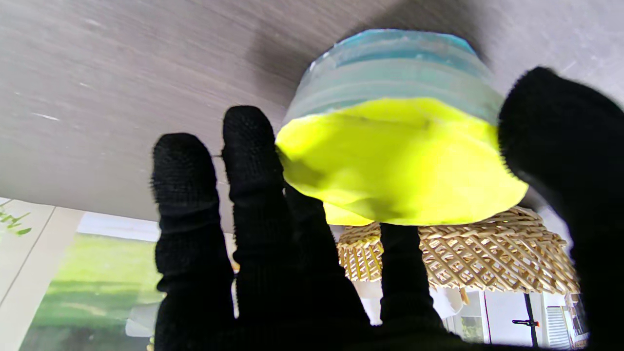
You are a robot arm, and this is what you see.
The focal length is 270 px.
Between the point at [261, 177] and the point at [32, 143], the one that lies farther from the camera is the point at [32, 143].
From the point at [261, 177] to the point at [473, 21] it is 0.087 m.
In the depth comparison of the point at [140, 77] and the point at [473, 21], the closer one is the point at [473, 21].
Between the point at [16, 166] and the point at [178, 41], the one more in the foreground is the point at [178, 41].
The picture puts the point at [124, 40] at a depth of 0.105 m.
The point at [32, 143] and the point at [178, 41] are 0.200 m apart.
